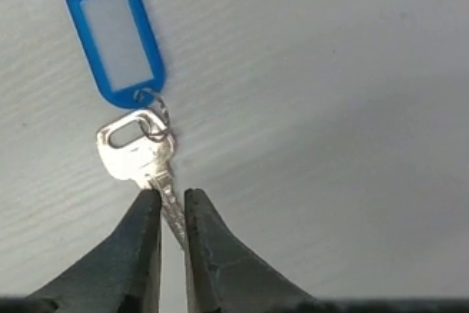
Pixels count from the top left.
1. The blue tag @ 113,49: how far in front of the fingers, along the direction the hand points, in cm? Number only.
5.1
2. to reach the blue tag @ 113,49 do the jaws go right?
nope
